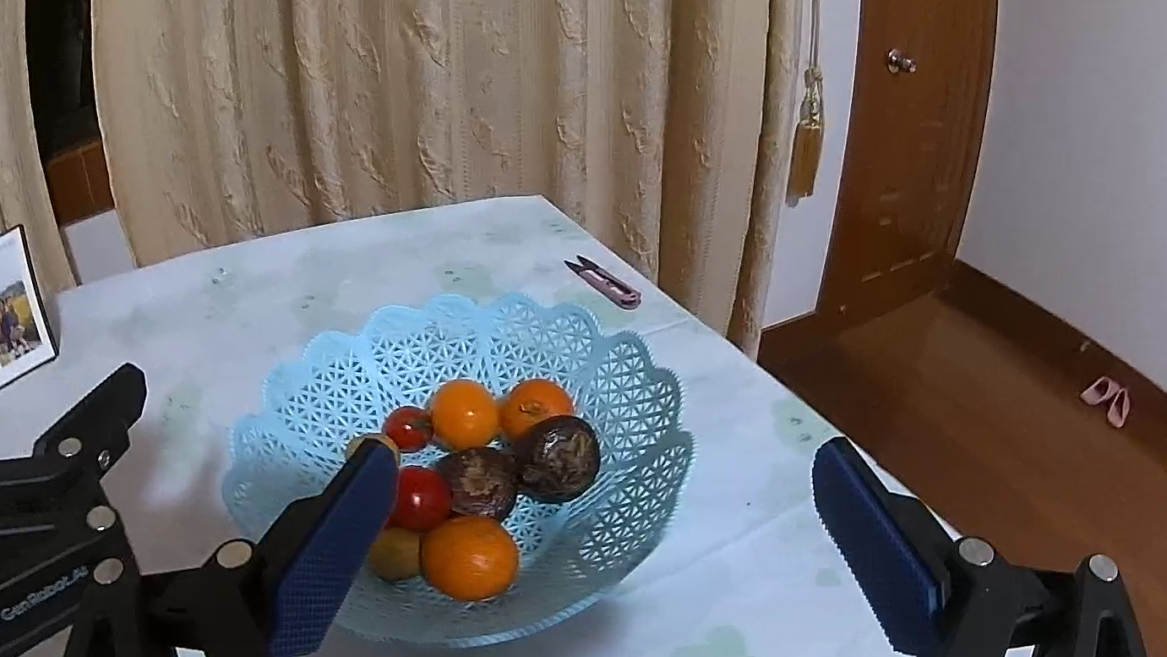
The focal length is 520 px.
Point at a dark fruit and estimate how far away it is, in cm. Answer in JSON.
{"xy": [561, 452], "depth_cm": 22.7}
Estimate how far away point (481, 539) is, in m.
0.181
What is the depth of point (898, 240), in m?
1.637
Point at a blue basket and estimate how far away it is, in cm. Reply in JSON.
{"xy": [580, 548], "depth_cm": 20.6}
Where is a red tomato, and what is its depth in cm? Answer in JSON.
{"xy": [425, 498], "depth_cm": 19.5}
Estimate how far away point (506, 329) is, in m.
0.305
